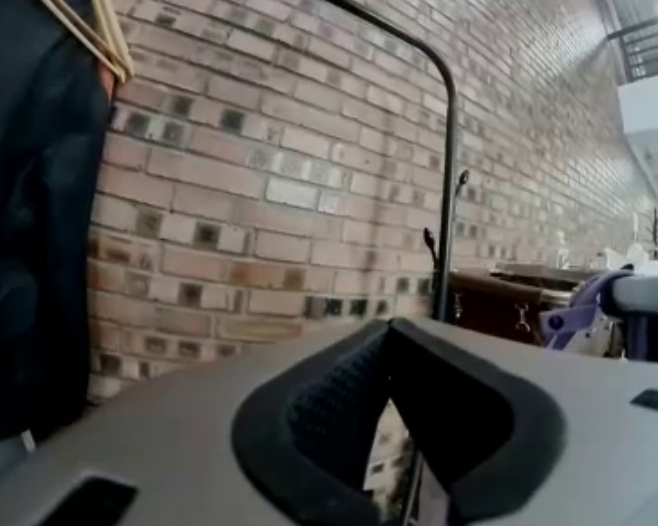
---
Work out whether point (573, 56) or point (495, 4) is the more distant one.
point (573, 56)
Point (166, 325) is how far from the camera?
57.1cm
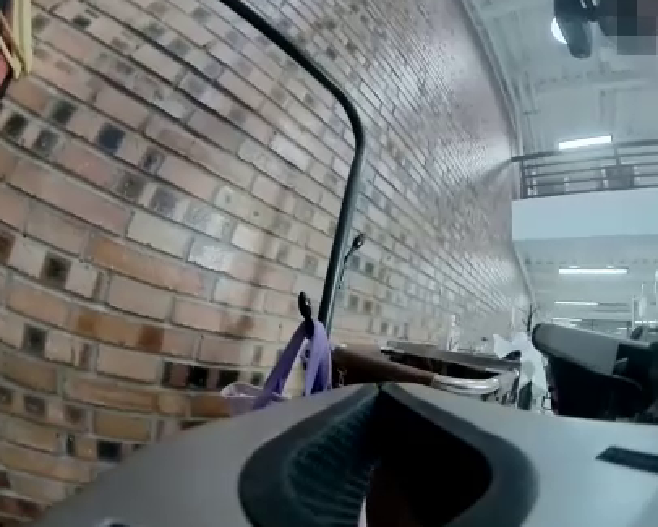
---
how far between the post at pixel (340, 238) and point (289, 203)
25.7cm
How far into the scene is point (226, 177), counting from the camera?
52.1cm
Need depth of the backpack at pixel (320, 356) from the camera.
36.8cm
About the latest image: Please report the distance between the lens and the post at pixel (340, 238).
42.7cm
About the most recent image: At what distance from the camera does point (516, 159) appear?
305.0cm
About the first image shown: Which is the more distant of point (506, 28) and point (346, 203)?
point (506, 28)
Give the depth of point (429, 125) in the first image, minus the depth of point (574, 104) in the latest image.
-208.5cm
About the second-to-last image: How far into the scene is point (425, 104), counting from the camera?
69.3cm
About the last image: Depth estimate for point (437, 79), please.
123.7cm
